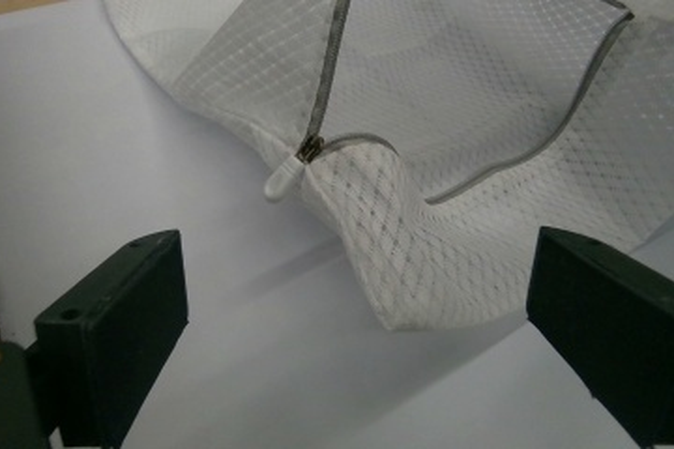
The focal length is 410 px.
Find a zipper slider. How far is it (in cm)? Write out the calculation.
Position in the image: (289, 173)
Opposite edges: (266, 199), (318, 137)
Size in the image = √((318 - 266)² + (199 - 137)²) = 81 px
Real size ≈ 3.0 cm
Depth = focal length × real size / size in the image = 410 × 3.0 / 81 = 15.2 cm
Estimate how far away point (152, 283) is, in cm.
8.0
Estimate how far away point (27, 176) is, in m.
0.216
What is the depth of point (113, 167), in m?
0.222
